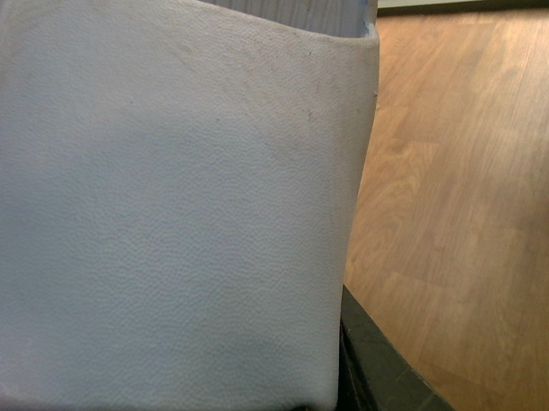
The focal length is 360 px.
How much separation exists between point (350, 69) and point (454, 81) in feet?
2.677

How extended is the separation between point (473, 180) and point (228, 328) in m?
0.650

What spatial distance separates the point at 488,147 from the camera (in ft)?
2.090

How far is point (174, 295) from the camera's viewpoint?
0.192ft

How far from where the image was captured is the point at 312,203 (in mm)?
66

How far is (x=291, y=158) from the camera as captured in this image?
0.210ft

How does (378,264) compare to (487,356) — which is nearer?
(487,356)

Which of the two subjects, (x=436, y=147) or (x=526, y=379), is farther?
(x=436, y=147)

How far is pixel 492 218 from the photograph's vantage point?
554 millimetres

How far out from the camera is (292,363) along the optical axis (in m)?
0.064

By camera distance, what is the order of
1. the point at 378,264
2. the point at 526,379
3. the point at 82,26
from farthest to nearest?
the point at 378,264 → the point at 526,379 → the point at 82,26

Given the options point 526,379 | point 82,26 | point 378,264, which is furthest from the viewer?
point 378,264

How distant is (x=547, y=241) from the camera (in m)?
0.510

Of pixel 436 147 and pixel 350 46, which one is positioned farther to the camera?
pixel 436 147

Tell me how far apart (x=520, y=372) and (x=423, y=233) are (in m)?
0.224

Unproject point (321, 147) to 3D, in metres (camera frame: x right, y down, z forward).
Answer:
(0.009, -0.011, 0.067)

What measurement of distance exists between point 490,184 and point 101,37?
0.657 m

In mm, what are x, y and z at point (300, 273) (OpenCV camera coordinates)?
(5, 12, 65)

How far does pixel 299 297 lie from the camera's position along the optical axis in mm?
65

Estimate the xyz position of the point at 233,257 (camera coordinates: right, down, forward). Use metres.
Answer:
(-0.007, 0.009, 0.061)

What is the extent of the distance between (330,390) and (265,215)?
0.034m

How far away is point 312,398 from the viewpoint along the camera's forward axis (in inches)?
2.42

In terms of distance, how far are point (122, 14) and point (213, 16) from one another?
0.050 feet
